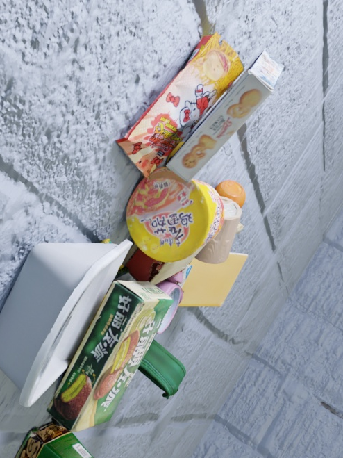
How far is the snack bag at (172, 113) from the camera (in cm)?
89.9
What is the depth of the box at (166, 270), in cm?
111.3
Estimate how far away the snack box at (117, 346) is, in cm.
100.1
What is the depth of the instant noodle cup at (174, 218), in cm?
99.8
